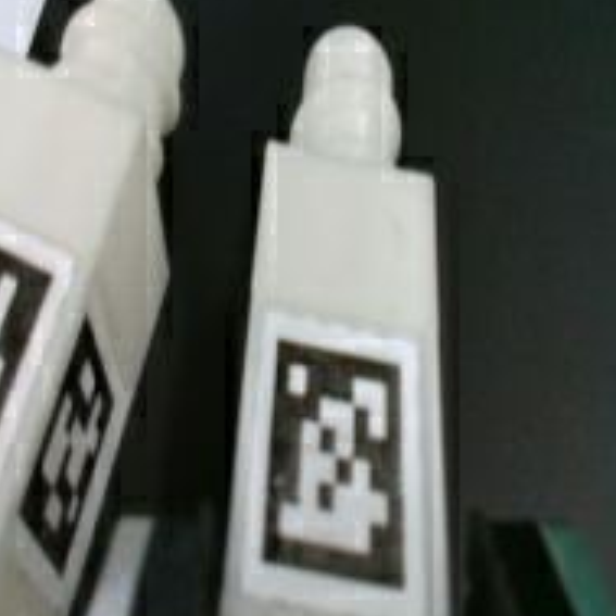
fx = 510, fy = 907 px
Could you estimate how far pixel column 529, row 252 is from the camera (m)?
About 0.128 m.

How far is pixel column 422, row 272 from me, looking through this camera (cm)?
About 8.4 cm.

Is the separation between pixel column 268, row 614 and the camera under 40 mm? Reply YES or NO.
NO.

